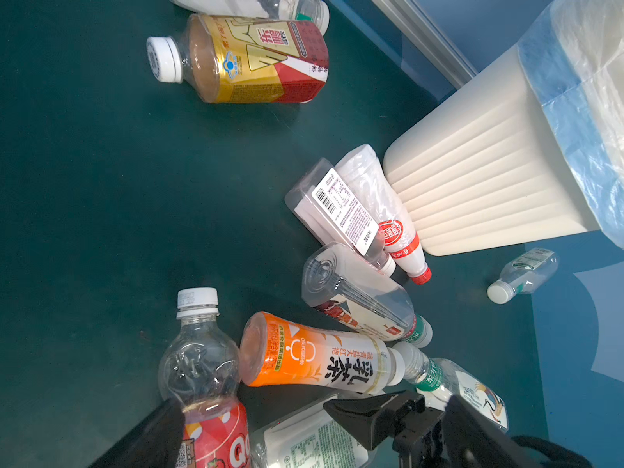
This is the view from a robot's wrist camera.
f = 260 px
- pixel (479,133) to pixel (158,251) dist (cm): 35.3
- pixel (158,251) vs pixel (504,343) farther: pixel (504,343)
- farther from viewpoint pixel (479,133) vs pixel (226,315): pixel (479,133)
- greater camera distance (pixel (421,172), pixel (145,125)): pixel (421,172)
